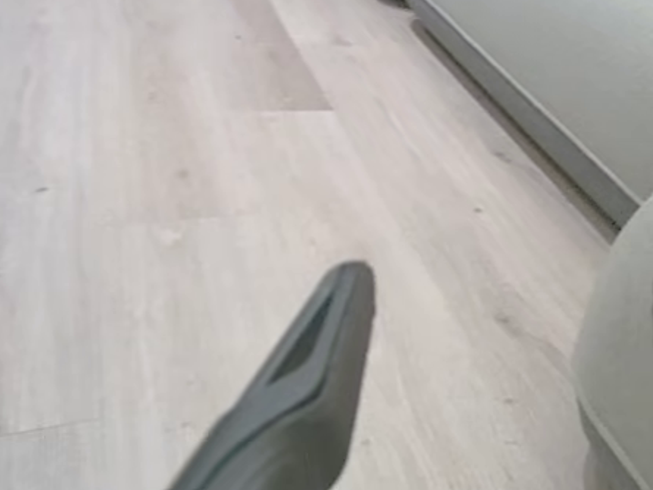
Looking at this photo, what's the depth of the spot at pixel column 209, row 200 in mm?
=> 1043 mm.
does the spot at pixel column 65, row 273 sit further than 1200 mm away from the lens
=> No.
Which is farther out, the spot at pixel column 417, row 13 or the spot at pixel column 25, row 326?
=> The spot at pixel column 417, row 13.
Report the depth value at the spot at pixel column 449, row 263. I need it in mm.
=> 949 mm.
